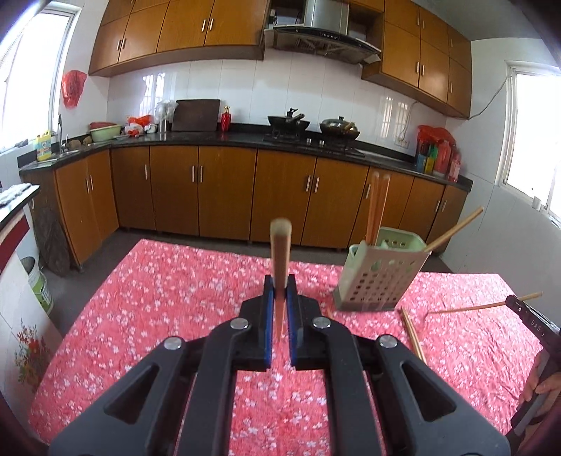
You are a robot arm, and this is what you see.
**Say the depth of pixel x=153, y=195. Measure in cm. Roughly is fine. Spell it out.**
One hundred thirty-six centimetres.

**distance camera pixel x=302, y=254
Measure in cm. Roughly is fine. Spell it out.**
One hundred fifty-nine centimetres.

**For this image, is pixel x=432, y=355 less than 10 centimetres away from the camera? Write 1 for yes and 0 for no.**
0

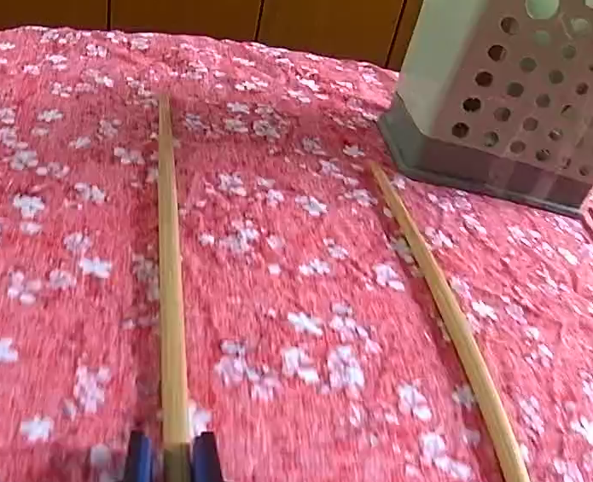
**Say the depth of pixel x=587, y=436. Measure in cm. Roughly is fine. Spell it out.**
Sixteen centimetres.

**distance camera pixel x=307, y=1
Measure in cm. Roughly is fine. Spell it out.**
One hundred twenty-six centimetres.

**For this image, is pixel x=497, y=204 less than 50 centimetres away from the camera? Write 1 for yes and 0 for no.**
1

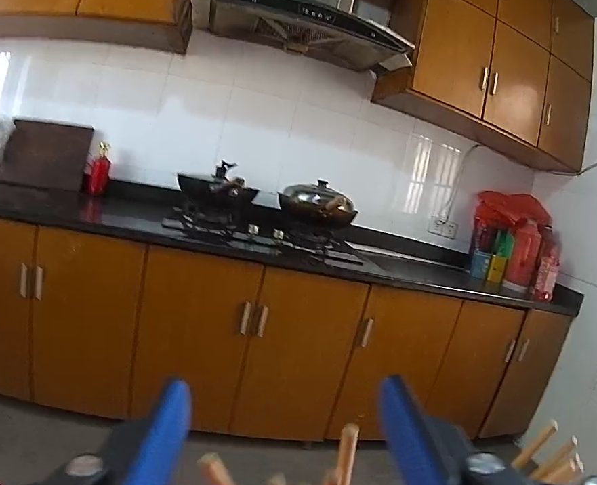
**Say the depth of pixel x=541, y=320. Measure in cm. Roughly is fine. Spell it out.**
One hundred sixty-four centimetres.

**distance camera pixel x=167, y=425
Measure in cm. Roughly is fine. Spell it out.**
Ten centimetres.

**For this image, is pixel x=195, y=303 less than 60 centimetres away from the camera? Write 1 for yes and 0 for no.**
0

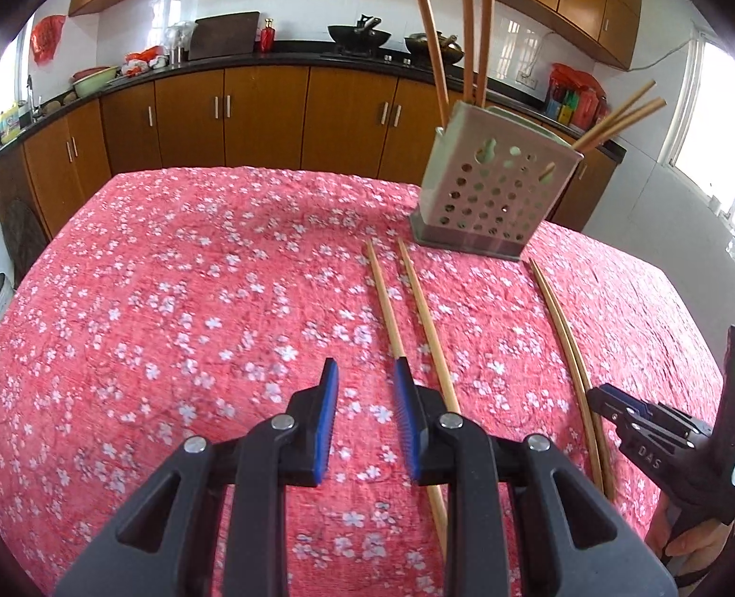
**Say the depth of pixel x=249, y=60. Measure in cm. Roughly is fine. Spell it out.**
Eighty-three centimetres.

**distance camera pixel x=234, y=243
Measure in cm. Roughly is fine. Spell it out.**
Twenty-three centimetres.

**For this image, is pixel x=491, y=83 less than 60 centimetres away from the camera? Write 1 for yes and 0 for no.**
0

